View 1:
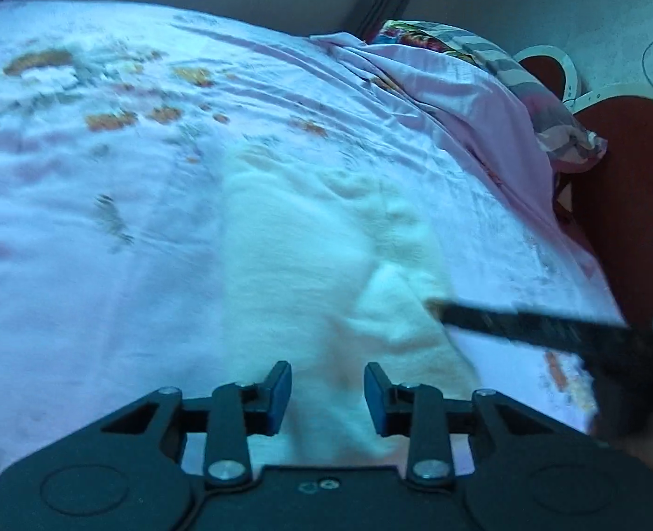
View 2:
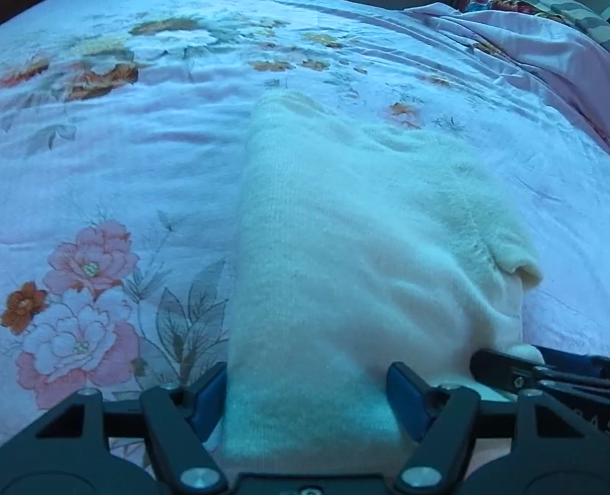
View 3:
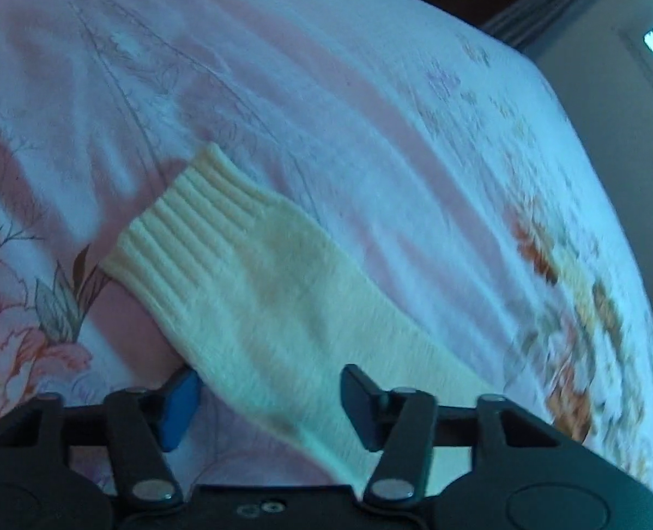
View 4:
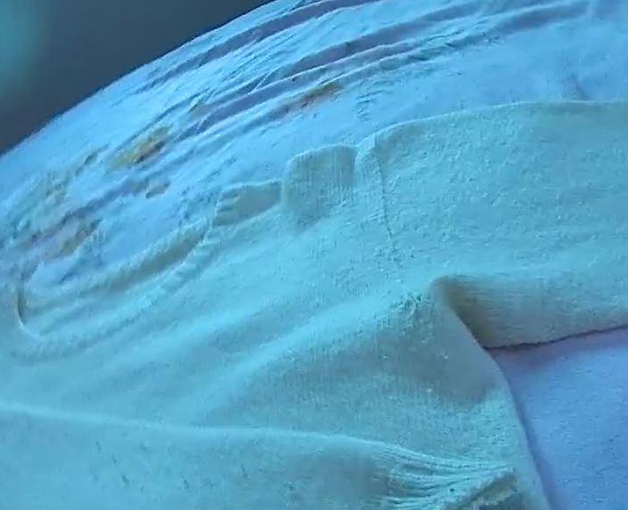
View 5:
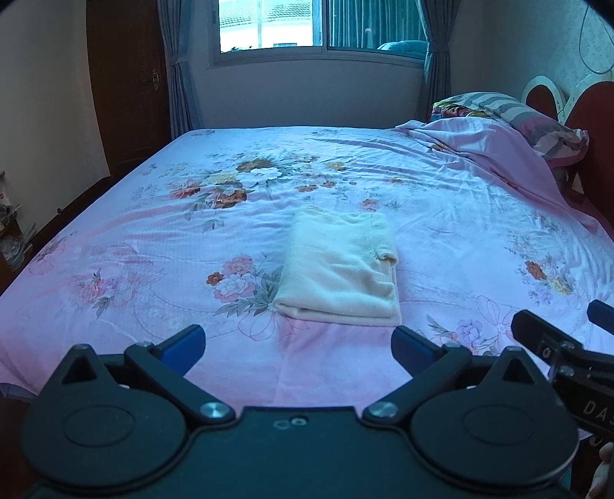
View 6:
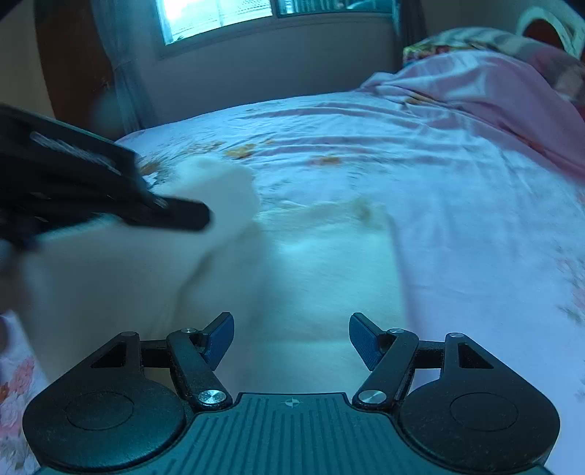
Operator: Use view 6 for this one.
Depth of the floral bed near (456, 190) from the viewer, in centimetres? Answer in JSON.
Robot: {"estimate_cm": 31}
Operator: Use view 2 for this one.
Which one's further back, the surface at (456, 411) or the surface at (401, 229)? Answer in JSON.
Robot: {"estimate": "surface at (401, 229)"}
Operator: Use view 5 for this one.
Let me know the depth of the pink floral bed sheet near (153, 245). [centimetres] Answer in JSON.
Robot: {"estimate_cm": 57}
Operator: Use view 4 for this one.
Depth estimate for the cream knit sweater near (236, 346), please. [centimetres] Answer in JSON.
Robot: {"estimate_cm": 25}
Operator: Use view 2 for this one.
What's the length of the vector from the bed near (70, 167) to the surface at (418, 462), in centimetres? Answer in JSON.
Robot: {"estimate_cm": 30}
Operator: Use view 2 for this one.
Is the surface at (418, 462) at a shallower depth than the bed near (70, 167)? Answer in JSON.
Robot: {"estimate": true}
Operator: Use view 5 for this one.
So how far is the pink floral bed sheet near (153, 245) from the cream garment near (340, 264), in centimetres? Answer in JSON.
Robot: {"estimate_cm": 41}
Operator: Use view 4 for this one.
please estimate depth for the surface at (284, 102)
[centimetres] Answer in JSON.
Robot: {"estimate_cm": 50}
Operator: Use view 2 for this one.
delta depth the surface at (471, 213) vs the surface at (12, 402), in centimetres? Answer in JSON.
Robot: {"estimate_cm": 11}
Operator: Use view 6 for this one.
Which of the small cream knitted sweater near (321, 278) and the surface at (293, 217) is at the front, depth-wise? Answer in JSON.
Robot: {"estimate": "small cream knitted sweater near (321, 278)"}
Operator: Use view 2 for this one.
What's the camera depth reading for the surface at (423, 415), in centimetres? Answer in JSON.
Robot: {"estimate_cm": 10}
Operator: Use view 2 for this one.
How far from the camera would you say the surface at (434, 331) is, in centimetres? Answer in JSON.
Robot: {"estimate_cm": 17}
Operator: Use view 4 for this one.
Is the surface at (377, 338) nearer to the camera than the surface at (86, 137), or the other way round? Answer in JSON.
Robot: {"estimate": "surface at (377, 338)"}
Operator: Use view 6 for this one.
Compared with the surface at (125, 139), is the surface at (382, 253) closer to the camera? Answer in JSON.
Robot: {"estimate": true}
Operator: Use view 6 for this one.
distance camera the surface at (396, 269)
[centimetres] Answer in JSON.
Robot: {"estimate_cm": 23}
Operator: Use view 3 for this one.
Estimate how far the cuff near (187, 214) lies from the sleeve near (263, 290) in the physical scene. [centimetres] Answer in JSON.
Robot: {"estimate_cm": 4}
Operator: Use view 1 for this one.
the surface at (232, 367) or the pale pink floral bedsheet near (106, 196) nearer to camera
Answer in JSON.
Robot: {"estimate": "surface at (232, 367)"}
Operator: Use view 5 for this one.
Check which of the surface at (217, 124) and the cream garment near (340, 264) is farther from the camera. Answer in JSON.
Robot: {"estimate": "surface at (217, 124)"}
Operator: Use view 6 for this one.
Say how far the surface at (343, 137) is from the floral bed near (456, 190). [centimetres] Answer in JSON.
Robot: {"estimate_cm": 25}
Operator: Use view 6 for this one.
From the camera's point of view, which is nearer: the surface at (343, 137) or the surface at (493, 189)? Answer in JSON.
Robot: {"estimate": "surface at (493, 189)"}
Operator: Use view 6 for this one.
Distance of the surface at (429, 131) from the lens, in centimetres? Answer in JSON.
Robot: {"estimate_cm": 47}
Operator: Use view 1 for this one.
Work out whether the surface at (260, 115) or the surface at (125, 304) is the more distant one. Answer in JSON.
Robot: {"estimate": "surface at (260, 115)"}
